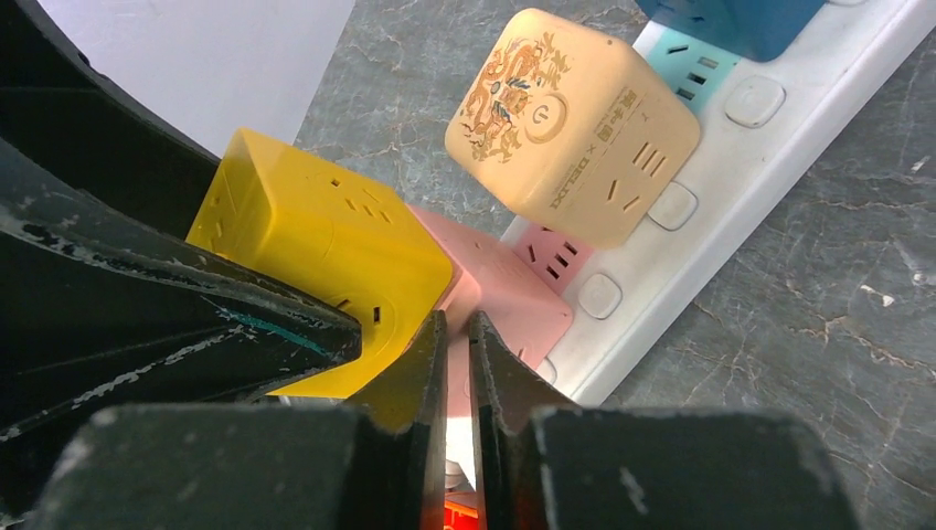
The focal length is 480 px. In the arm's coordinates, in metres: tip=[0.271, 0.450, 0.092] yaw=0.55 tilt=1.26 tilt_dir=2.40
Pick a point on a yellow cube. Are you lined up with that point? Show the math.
Yellow cube: at (320, 243)
Spot straight below the gripper: (460, 320)
Offset right in the picture ~ -0.002 m
Offset up in the picture ~ 0.014 m
Picture right, in the arm's axes = (cos(yaw), sin(yaw)) = (cos(0.55), sin(0.55)) = (0.853, 0.523)
Picture up, in the arm's axes = (-sin(yaw), cos(yaw)) = (-0.523, 0.853)
Move = offset right * picture right + offset up * picture up = -0.002 * (0.853, 0.523) + 0.014 * (-0.523, 0.853) = (-0.009, 0.011) m
Target = tip + move = (0.271, 0.450) + (-0.009, 0.011) = (0.262, 0.461) m
Length of the move = sqrt((-0.009)**2 + 0.011**2) = 0.014 m
Lined up (within 0.02 m)? 0.014 < 0.02, so yes
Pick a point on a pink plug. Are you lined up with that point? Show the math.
Pink plug: at (512, 294)
Spot straight below the gripper: (460, 320)
Offset right in the picture ~ 0.008 m
Offset up in the picture ~ 0.011 m
Picture right, in the arm's axes = (cos(yaw), sin(yaw)) = (cos(0.55), sin(0.55)) = (0.853, 0.523)
Picture up, in the arm's axes = (-sin(yaw), cos(yaw)) = (-0.523, 0.853)
Move = offset right * picture right + offset up * picture up = 0.008 * (0.853, 0.523) + 0.011 * (-0.523, 0.853) = (0.001, 0.014) m
Target = tip + move = (0.271, 0.450) + (0.001, 0.014) = (0.272, 0.464) m
Length of the move = sqrt(0.001**2 + 0.014**2) = 0.014 m
Lined up (within 0.02 m)? 0.014 < 0.02, so yes
